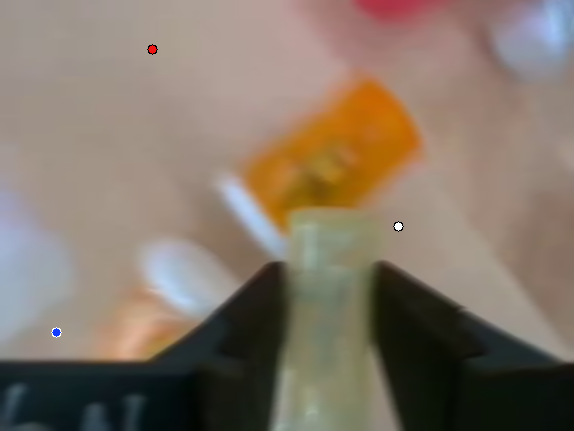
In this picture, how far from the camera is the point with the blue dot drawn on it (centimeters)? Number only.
18.5
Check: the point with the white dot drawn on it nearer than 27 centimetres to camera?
yep
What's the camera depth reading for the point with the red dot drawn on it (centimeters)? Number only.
17.1
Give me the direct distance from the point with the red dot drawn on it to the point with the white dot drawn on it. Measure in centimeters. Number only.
13.5
